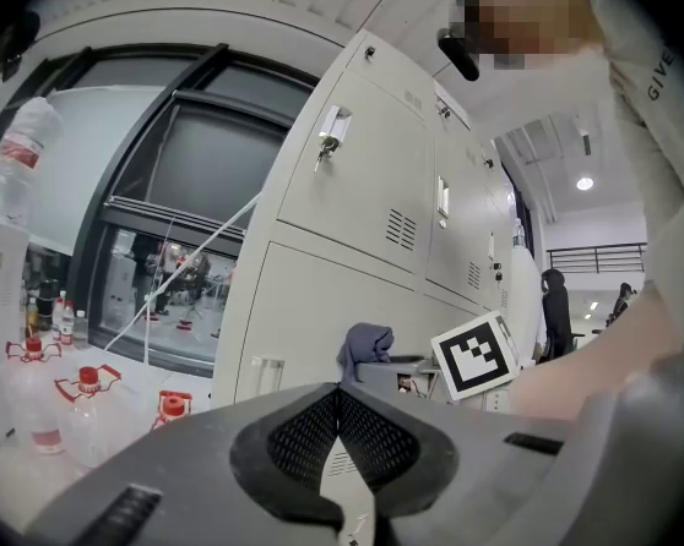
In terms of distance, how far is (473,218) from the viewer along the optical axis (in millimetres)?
486

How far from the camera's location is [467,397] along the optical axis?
0.435ft

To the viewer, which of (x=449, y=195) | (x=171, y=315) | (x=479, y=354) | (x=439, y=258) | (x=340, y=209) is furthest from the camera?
(x=171, y=315)

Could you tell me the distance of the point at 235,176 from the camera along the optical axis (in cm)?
90.4

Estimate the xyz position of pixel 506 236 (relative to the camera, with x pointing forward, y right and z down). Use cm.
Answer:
(64.2, 70.3, -16.7)

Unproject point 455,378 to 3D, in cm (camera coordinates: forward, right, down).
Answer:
(14.3, 10.8, 9.8)

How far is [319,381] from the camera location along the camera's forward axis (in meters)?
0.240

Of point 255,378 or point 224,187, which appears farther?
point 224,187

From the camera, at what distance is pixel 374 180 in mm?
315

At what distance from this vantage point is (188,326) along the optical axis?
2.614ft

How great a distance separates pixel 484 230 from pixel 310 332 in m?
0.622

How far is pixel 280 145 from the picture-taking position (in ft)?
3.386

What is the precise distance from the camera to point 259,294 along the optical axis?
0.711ft

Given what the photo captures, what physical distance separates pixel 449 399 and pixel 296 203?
29.8cm

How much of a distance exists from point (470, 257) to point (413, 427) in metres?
0.524

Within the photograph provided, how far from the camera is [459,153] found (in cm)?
49.9

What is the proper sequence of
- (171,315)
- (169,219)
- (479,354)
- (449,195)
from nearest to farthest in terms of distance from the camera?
(479,354) < (449,195) < (169,219) < (171,315)

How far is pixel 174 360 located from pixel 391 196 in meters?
1.121

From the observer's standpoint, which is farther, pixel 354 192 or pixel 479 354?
pixel 354 192

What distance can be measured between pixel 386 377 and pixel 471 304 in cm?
38.3

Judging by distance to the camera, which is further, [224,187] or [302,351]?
[224,187]

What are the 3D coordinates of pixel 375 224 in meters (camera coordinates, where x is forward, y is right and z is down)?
(0.307, 0.057, -0.082)
